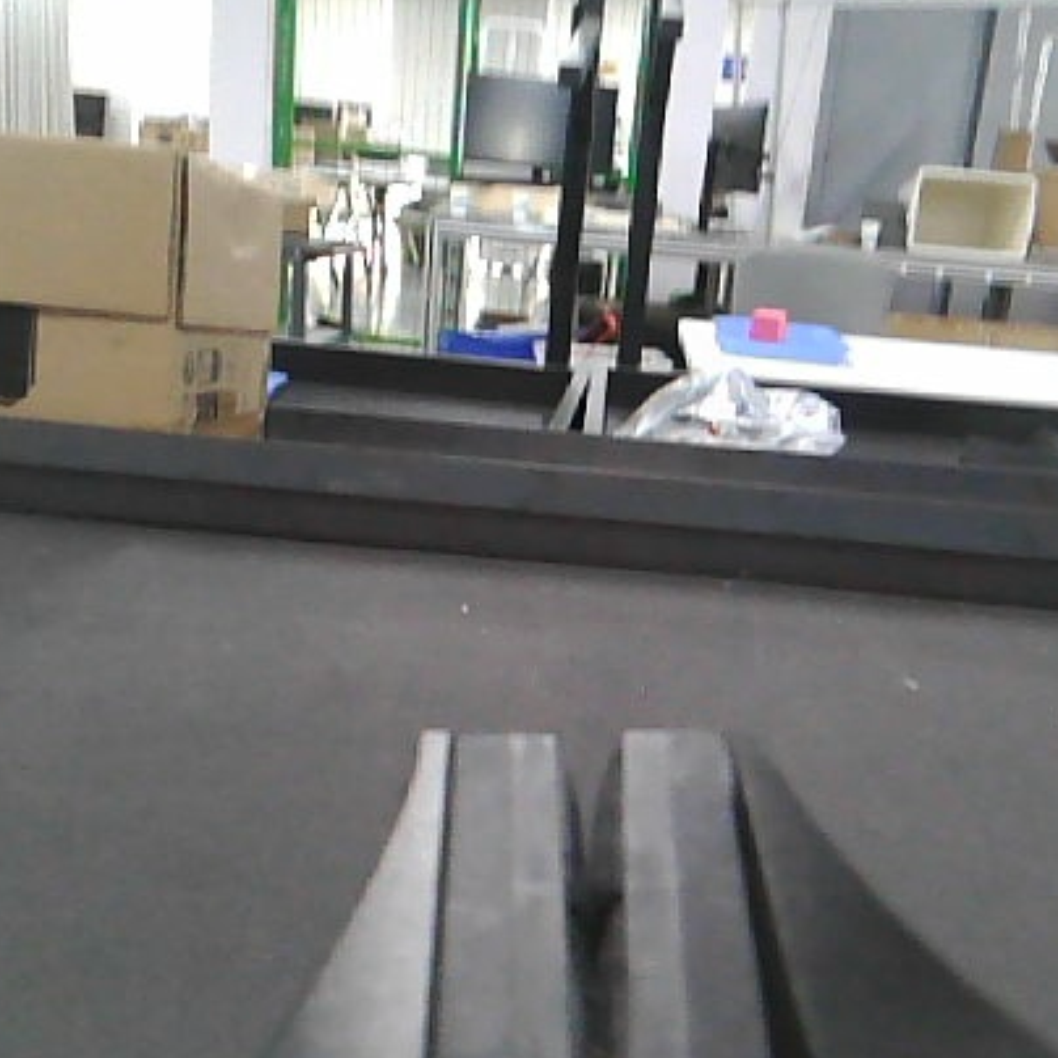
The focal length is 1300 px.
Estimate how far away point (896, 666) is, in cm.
91.9
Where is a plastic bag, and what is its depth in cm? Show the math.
Pixel: (718, 407)
Opposite edges: (646, 400), (839, 418)
Size in the image = √((839 - 646)² + (418 - 400)²) = 194 px
Physical size ≈ 27.6 cm
Distance = focal length · physical size / size in the image = 1300 · 27.6 / 194 = 184.9 cm
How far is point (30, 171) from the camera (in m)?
1.01
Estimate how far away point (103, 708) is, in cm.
75.0
